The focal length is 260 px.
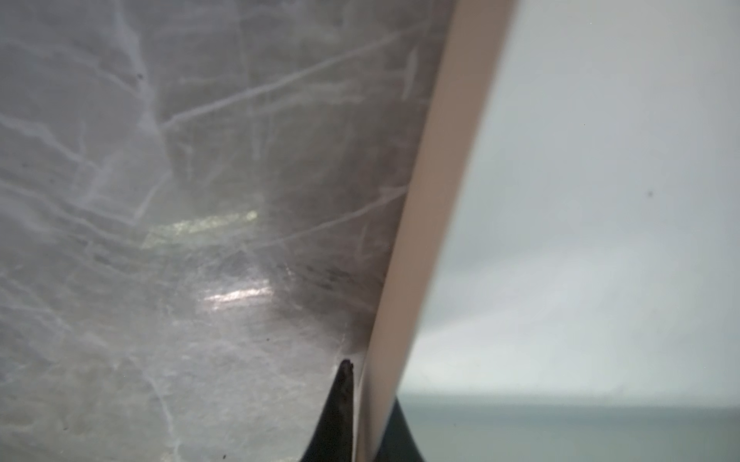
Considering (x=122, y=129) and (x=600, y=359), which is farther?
(x=600, y=359)

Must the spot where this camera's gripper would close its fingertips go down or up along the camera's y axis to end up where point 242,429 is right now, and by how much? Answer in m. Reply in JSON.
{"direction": "down", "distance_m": 0.033}

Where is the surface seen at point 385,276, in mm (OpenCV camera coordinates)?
(8, 16, 89)

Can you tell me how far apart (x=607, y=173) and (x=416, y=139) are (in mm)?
53

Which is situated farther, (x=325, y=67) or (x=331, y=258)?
(x=331, y=258)

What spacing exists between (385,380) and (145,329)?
3.19 inches

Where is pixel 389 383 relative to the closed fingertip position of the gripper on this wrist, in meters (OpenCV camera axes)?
(0.008, -0.005, -0.015)

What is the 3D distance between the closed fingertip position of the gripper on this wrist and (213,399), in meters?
0.063

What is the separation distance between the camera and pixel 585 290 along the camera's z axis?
8.5cm

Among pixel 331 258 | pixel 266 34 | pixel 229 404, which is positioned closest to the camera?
pixel 266 34

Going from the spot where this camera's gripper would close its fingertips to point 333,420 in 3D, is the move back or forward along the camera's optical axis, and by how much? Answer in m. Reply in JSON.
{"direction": "back", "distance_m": 0.028}

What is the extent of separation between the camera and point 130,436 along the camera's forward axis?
109 millimetres

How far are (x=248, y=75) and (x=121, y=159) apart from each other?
0.126 feet

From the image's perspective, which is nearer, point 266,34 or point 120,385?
point 266,34

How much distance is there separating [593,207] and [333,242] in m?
0.076

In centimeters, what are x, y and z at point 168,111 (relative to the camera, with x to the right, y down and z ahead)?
(-4.8, -2.6, 6.4)

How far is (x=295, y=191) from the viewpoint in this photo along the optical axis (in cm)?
7.4

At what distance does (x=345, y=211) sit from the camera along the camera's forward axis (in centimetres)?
7.8

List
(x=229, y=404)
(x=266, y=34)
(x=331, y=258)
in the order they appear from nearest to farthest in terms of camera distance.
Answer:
(x=266, y=34)
(x=331, y=258)
(x=229, y=404)

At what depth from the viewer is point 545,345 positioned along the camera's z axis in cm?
9.5

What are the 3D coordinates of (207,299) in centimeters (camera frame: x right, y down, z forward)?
(-5.0, 2.2, 8.4)

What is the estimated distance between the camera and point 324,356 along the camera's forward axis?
9.9cm

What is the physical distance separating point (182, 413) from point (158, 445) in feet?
0.078

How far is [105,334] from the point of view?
87 millimetres

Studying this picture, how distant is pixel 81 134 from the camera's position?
2.51 inches

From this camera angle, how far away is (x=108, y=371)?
94mm
